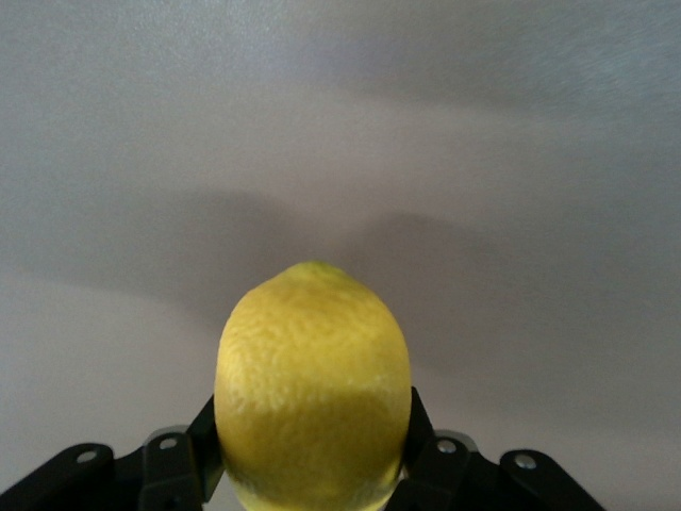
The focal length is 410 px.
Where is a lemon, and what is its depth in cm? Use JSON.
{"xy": [313, 380], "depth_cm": 10.6}
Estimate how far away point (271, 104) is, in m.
0.166
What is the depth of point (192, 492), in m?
0.086
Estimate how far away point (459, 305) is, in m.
0.208
